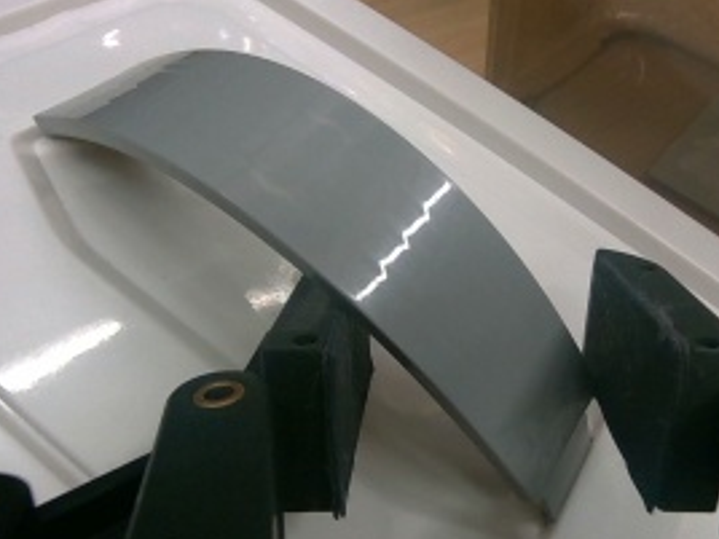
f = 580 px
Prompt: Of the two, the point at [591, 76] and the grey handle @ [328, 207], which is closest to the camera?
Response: the grey handle @ [328, 207]

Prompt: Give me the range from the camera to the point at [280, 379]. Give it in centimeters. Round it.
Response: 7 centimeters

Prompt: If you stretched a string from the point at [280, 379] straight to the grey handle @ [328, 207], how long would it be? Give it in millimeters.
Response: 29 millimeters

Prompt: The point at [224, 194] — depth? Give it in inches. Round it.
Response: 4 inches

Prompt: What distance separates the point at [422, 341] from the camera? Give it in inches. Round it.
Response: 3 inches

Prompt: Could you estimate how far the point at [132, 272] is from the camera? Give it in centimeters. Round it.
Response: 16 centimeters

